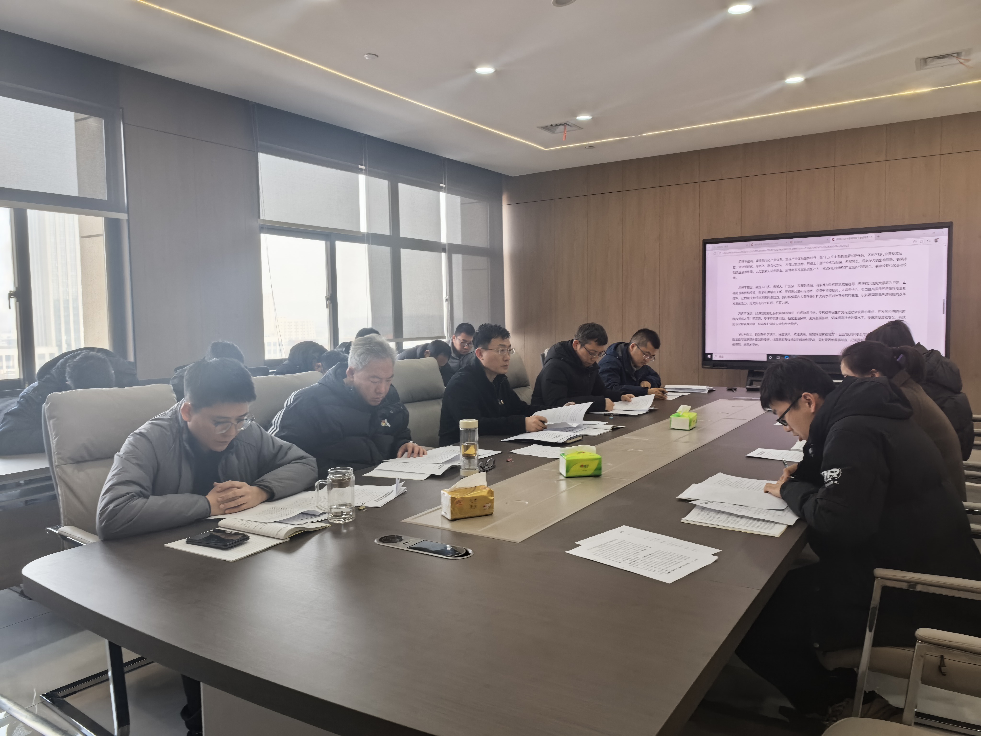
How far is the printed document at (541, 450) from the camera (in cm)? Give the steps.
Edge pixels: (511, 450), (559, 456)
True size ≈ 21.2 cm
Apparent size = √((559 − 511)² + (456 − 450)²) = 48 px
Focal length ≈ 680 px
Depth = focal length × true size ÷ apparent size = 680 × 21.2 ÷ 48 = 300.3 cm
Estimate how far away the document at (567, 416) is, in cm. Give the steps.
Edge pixels: (535, 412), (592, 403)
True size ≈ 29.6 cm
Apparent size = √((592 − 535)² + (412 − 403)²) = 58 px
Depth = focal length × true size ÷ apparent size = 680 × 29.6 ÷ 58 = 347.0 cm
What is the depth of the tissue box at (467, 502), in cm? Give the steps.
Edge pixels: (441, 506), (493, 499)
True size ≈ 15.8 cm
Apparent size = √((493 − 441)² + (506 − 499)²) = 52 px
Depth = focal length × true size ÷ apparent size = 680 × 15.8 ÷ 52 = 206.6 cm
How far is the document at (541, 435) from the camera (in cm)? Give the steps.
Edge pixels: (511, 436), (580, 438)
True size ≈ 32.7 cm
Apparent size = √((580 − 511)² + (438 − 436)²) = 69 px
Depth = focal length × true size ÷ apparent size = 680 × 32.7 ÷ 69 = 322.3 cm
